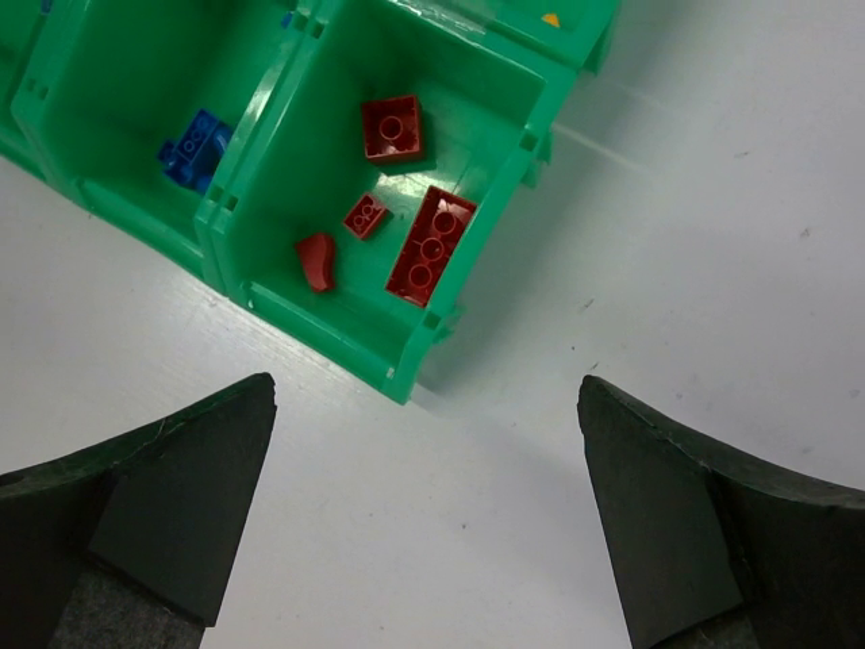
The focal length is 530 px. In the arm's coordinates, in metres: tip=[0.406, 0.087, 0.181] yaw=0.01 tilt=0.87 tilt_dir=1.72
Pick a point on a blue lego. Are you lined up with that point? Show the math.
Blue lego: pixel (191, 161)
Going straight down, the gripper lands at: (485, 347)
Error right in the picture ≈ -0.175 m
Error up in the picture ≈ 0.113 m
Picture right, in the arm's axes = (cos(yaw), sin(yaw)) = (cos(0.01), sin(0.01)) = (1.000, 0.010)
Picture up, in the arm's axes = (-sin(yaw), cos(yaw)) = (-0.010, 1.000)
Move = error right × picture right + error up × picture up = -0.175 × (1.000, 0.010) + 0.113 × (-0.010, 1.000) = (-0.176, 0.111) m
Goal = tip + move = (0.406, 0.087) + (-0.176, 0.111) = (0.230, 0.198) m
Distance to move = √((-0.176)² + 0.111²) = 0.208 m
Lined up (within 0.02 m)? 0.208 ≥ 0.02, so no
